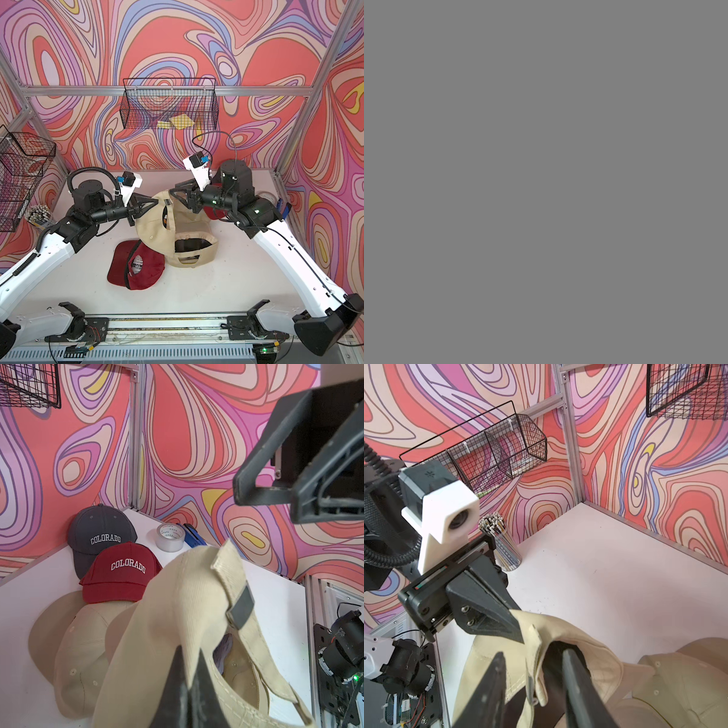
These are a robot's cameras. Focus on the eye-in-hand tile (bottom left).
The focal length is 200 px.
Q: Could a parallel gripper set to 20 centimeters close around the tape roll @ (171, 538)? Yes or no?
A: yes
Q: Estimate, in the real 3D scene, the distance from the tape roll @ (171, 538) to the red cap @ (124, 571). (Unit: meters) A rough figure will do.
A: 0.27
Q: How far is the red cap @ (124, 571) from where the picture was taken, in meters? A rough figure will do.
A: 0.46
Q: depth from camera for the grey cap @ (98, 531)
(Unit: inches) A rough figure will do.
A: 22
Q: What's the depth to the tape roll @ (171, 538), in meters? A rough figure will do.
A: 0.70
